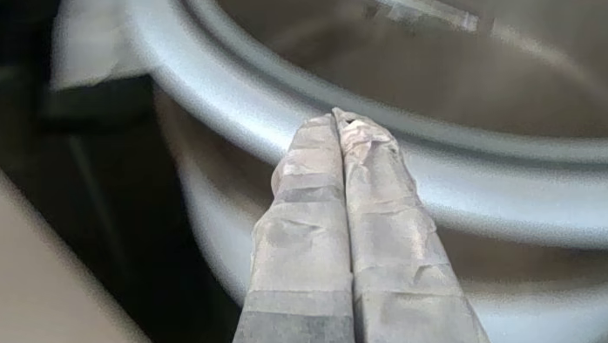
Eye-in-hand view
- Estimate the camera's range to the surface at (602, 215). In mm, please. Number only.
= 184
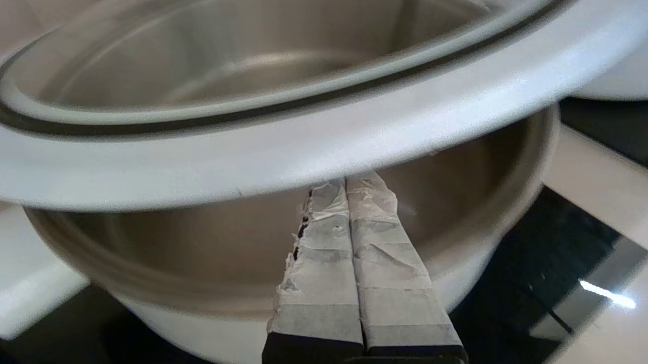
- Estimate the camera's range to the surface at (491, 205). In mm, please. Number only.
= 159
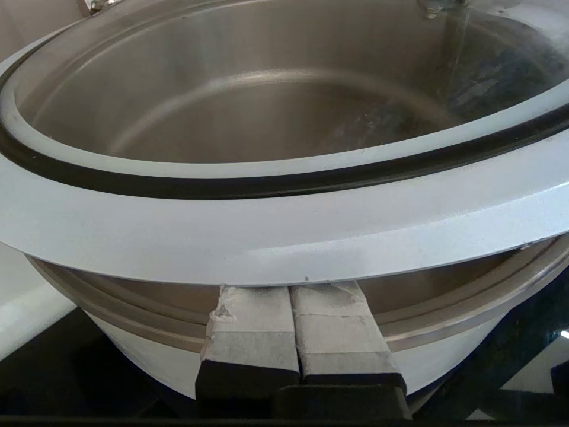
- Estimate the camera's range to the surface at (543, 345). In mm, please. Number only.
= 247
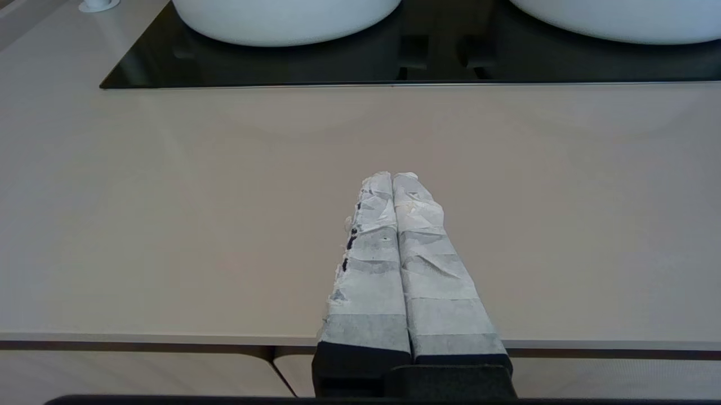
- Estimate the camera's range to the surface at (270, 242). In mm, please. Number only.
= 271
